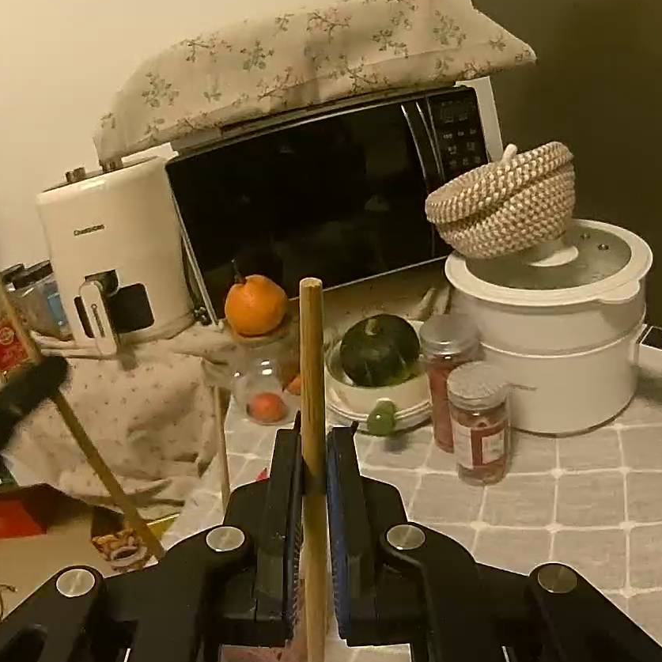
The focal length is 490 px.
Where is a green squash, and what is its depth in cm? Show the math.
Location: (381, 346)
Opposite edges: (380, 314), (380, 387)
Span in the image = 387 - 314 = 73 px
Real span ≈ 8.9 cm
Depth = focal length · real span / span in the image = 490 · 8.9 / 73 = 59.7 cm
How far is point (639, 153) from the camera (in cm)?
52.8
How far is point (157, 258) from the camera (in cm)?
73.0
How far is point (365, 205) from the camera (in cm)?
64.9
